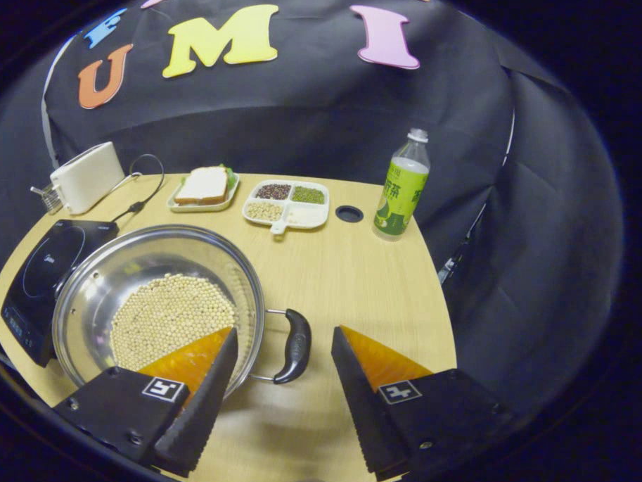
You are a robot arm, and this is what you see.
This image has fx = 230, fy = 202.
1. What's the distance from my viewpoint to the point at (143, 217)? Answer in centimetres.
Approx. 38.1 cm.
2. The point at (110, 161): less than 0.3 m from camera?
No.
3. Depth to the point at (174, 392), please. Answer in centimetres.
Approx. 5.3 cm.
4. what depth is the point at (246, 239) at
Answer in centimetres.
Approx. 36.5 cm.
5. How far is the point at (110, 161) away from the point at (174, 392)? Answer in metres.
Approx. 0.752 m.
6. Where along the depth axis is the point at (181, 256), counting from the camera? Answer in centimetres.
Approx. 26.8 cm.
